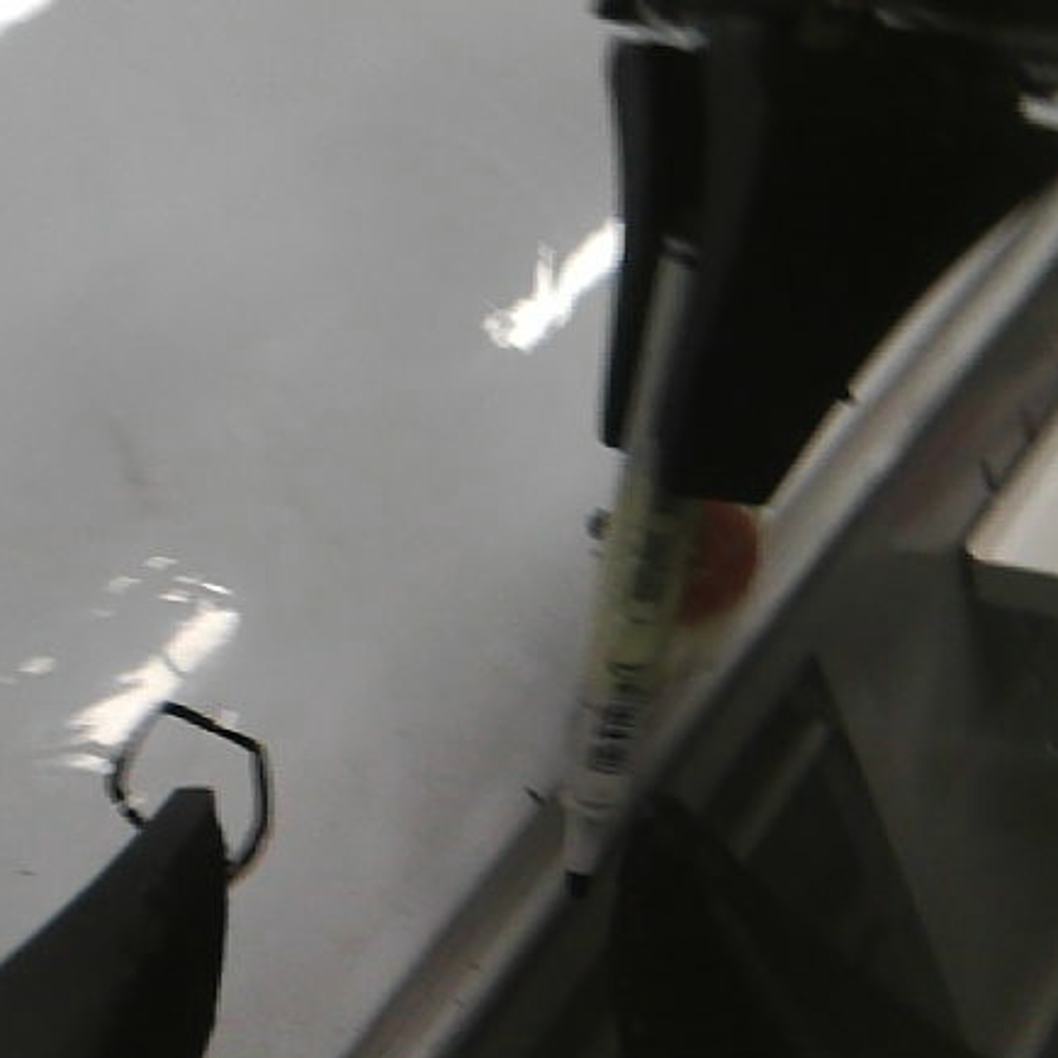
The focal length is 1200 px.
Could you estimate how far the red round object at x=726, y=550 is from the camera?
Approx. 214 millimetres.
